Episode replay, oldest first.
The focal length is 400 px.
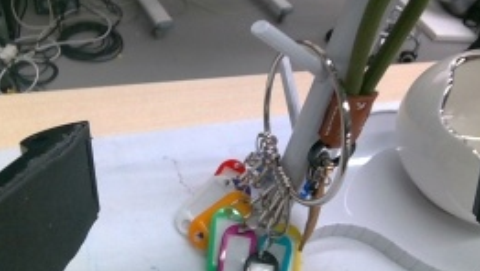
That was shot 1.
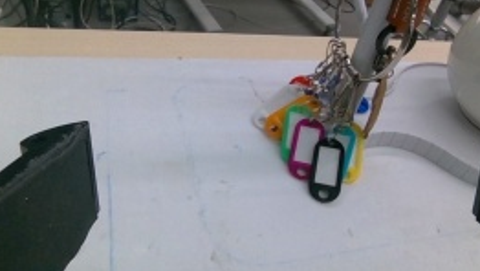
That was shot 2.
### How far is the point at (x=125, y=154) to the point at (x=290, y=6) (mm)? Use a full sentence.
The straight-line distance between the point at (x=125, y=154) and the point at (x=290, y=6) is 1904 mm.

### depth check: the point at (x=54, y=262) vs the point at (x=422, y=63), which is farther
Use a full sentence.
Checking the point at (x=54, y=262) against the point at (x=422, y=63), the farther from the camera turns out to be the point at (x=422, y=63).

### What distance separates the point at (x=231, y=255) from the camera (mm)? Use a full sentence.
By my estimate, the point at (x=231, y=255) is 228 mm from the camera.

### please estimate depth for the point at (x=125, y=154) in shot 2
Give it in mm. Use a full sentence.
In camera coordinates, the point at (x=125, y=154) in shot 2 has a depth of 268 mm.

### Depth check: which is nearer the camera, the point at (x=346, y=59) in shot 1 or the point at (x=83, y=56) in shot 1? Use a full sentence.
Of the point at (x=346, y=59) in shot 1 and the point at (x=83, y=56) in shot 1, the shallower in depth is the point at (x=346, y=59) in shot 1.

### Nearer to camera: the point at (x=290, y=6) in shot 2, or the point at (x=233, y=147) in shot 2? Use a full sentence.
Of the two, the point at (x=290, y=6) in shot 2 and the point at (x=233, y=147) in shot 2, the one nearest the camera is the point at (x=233, y=147) in shot 2.

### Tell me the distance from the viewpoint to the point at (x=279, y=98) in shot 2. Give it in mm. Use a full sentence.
The depth of the point at (x=279, y=98) in shot 2 is 333 mm.

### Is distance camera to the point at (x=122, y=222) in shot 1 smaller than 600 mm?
yes

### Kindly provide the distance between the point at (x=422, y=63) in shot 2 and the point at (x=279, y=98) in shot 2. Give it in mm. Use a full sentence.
The real-world distance between the point at (x=422, y=63) in shot 2 and the point at (x=279, y=98) in shot 2 is approximately 178 mm.

